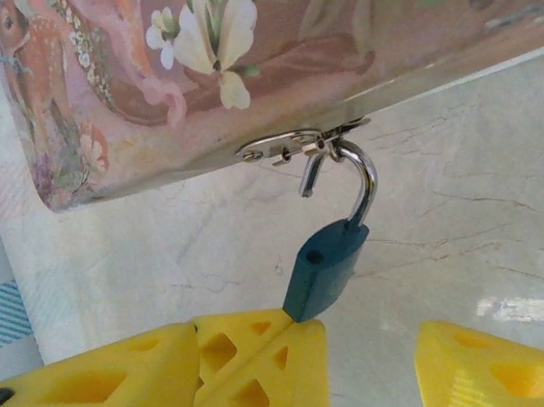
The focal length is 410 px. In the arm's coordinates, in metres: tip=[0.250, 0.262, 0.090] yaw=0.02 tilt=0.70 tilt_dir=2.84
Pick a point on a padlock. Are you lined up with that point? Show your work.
Padlock: pixel (326, 261)
Spot straight below the gripper: (438, 239)
Gap right in the picture ≈ -0.006 m
Gap up in the picture ≈ 0.012 m (measured parallel to the ground, though from here the point appears below the landing spot)
Picture right, in the arm's axes = (cos(yaw), sin(yaw)) = (cos(0.02), sin(0.02)) = (1.000, 0.020)
Picture up, in the arm's axes = (-sin(yaw), cos(yaw)) = (-0.020, 1.000)
Move = gap right · picture right + gap up · picture up = -0.006 · (1.000, 0.020) + 0.012 · (-0.020, 1.000) = (-0.006, 0.012) m
New position = tip + move = (0.250, 0.262) + (-0.006, 0.012) = (0.244, 0.274) m
Distance to move = √((-0.006)² + 0.012²) = 0.013 m
Lined up (within 0.02 m)? 0.013 < 0.02, so yes
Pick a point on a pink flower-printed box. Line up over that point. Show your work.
Pink flower-printed box: pixel (152, 55)
Spot straight below the gripper: (438, 239)
Gap right in the picture ≈ -0.040 m
Gap up in the picture ≈ 0.064 m
Picture right, in the arm's axes = (cos(yaw), sin(yaw)) = (cos(0.02), sin(0.02)) = (1.000, 0.020)
Picture up, in the arm's axes = (-sin(yaw), cos(yaw)) = (-0.020, 1.000)
Move = gap right · picture right + gap up · picture up = -0.040 · (1.000, 0.020) + 0.064 · (-0.020, 1.000) = (-0.041, 0.063) m
New position = tip + move = (0.250, 0.262) + (-0.041, 0.063) = (0.209, 0.325) m
Distance to move = √((-0.041)² + 0.063²) = 0.075 m
Already lined up (within 0.02 m)? 0.075 ≥ 0.02, so no
